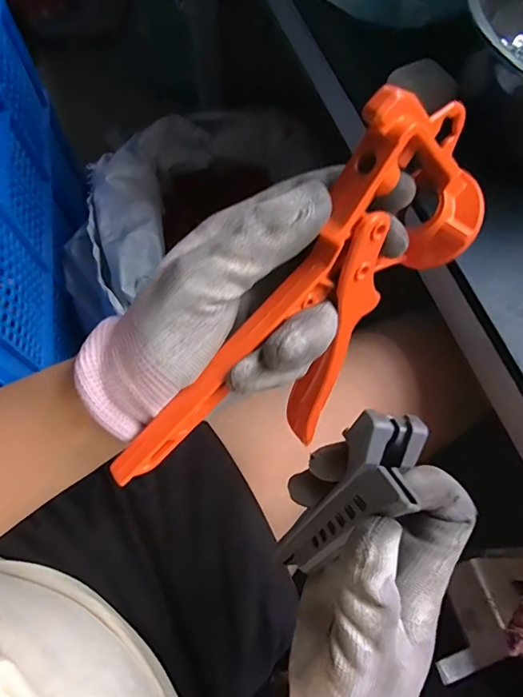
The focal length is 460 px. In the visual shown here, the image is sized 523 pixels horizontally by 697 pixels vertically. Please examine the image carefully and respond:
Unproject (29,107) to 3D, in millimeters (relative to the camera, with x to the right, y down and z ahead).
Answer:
(-317, -331, 635)

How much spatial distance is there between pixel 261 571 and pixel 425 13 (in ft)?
1.456

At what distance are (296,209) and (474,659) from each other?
1.100 feet

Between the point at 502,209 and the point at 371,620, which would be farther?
the point at 502,209

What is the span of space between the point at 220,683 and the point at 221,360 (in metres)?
0.260

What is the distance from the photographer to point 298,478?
23.2cm

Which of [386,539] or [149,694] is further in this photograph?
[149,694]

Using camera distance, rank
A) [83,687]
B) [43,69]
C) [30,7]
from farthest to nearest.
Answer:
[43,69] → [30,7] → [83,687]

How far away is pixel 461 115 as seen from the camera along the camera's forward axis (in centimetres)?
18.3

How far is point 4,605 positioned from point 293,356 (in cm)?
22.9

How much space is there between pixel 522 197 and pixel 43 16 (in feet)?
4.160

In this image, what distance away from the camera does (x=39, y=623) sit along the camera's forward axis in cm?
25.6

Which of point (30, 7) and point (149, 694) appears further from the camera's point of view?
point (30, 7)

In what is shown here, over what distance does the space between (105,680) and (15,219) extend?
0.478 metres

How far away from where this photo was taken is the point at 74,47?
117.8cm

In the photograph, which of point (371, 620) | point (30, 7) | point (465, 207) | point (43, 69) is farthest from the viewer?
point (43, 69)

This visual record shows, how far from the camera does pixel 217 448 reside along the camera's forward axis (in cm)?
32.1

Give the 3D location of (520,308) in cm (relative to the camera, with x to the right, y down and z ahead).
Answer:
(16.2, -2.5, 29.0)

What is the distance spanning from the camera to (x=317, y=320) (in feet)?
0.636

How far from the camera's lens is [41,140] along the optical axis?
662mm

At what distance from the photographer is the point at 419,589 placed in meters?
0.194

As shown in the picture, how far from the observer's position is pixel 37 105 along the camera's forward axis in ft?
2.186

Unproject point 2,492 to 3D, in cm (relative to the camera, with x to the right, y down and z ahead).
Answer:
(-13.4, 7.5, 23.9)
